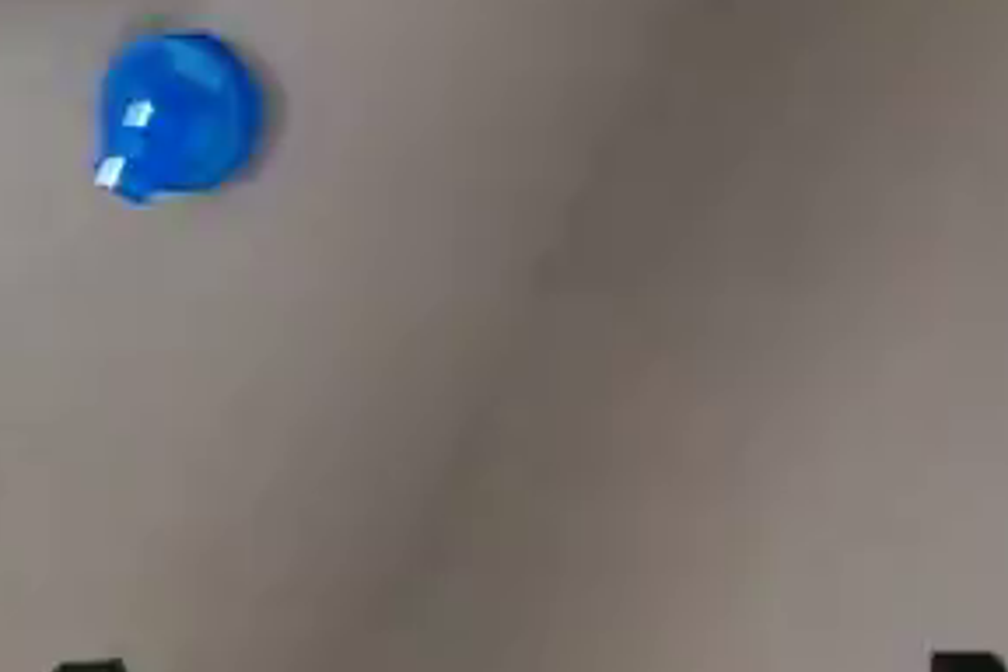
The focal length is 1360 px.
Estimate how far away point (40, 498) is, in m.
0.567
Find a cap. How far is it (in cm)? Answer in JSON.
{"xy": [173, 113], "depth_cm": 51.0}
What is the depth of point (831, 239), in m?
0.500
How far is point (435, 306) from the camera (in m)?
0.528
